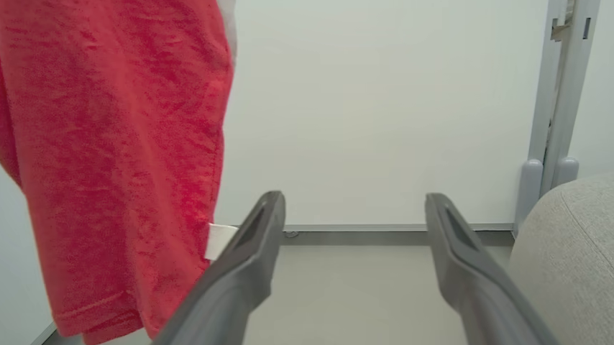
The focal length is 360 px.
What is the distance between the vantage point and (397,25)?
2.033 feet

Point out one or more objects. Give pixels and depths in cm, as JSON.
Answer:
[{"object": "jersey", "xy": [113, 132], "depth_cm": 16.6}]

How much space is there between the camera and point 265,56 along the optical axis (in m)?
0.701

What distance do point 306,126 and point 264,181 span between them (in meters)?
0.176

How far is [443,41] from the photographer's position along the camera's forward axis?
0.613 metres

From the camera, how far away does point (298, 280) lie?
2.680 ft

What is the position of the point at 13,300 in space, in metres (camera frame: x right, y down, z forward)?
(-0.511, 0.224, 0.647)

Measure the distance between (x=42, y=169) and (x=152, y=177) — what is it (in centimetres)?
4.3

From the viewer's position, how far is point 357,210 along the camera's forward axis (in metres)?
0.816

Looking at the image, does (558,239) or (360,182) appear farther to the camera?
(360,182)

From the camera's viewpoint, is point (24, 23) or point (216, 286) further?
point (24, 23)

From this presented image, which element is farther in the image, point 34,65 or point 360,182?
point 360,182

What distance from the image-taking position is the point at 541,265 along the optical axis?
1.259 feet

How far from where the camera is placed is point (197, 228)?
8.21 inches

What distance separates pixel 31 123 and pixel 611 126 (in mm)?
825

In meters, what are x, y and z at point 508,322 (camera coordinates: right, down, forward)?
(0.039, 0.029, 0.064)

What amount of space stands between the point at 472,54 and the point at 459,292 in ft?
2.104

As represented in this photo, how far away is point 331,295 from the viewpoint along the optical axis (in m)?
0.757
